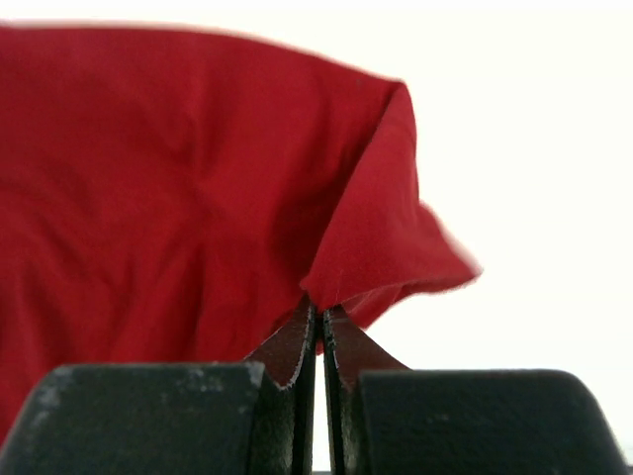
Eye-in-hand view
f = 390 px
From where the picture was taken, the spot at (278, 427) is about 4.9 cm away.
Seen from the camera, the spot at (445, 218) lies at a depth of 30.5 cm.
Relative to the camera, the spot at (214, 42) sits at a depth of 25.6 cm.
Straight-line distance, the spot at (278, 427) to the spot at (430, 25): 31.2 cm.
As for the spot at (252, 163) and the spot at (451, 203), the farther away is the spot at (451, 203).
By my estimate, the spot at (429, 151) is 29.8 cm from the camera.
The segment joining the spot at (429, 151) and the spot at (252, 163) has a length of 13.5 cm.
The depth of the spot at (430, 25) is 28.6 cm.
